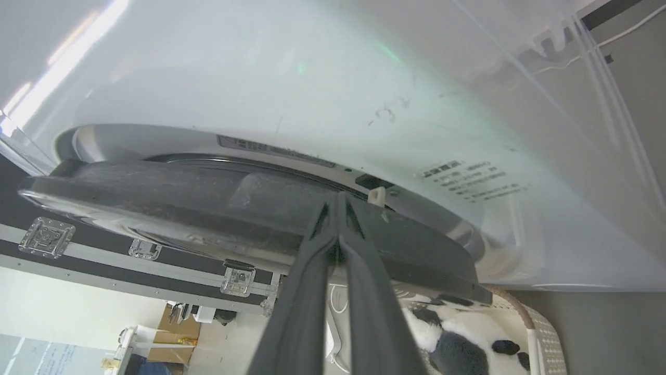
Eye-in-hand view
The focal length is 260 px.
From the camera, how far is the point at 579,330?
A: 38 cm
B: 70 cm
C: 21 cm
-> A
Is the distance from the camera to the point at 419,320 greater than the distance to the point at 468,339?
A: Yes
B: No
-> A
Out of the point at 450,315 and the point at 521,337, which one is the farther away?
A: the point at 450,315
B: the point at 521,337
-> A
